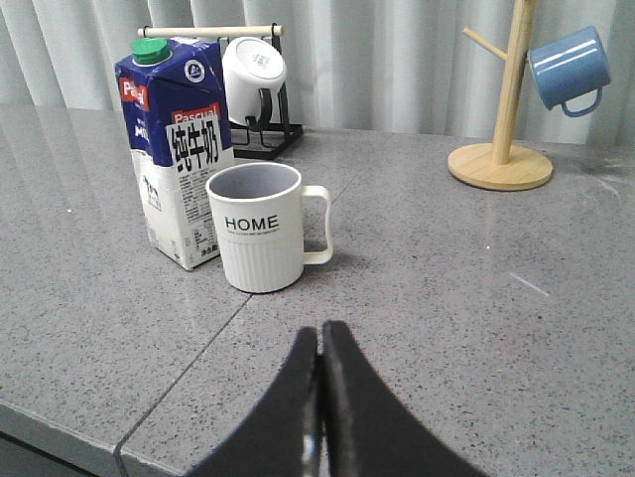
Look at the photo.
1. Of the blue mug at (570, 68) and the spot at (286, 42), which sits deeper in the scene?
the spot at (286, 42)
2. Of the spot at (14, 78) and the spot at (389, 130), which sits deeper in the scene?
the spot at (14, 78)
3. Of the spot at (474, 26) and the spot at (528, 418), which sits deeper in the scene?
the spot at (474, 26)
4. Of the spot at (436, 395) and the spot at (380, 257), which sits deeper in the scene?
the spot at (380, 257)
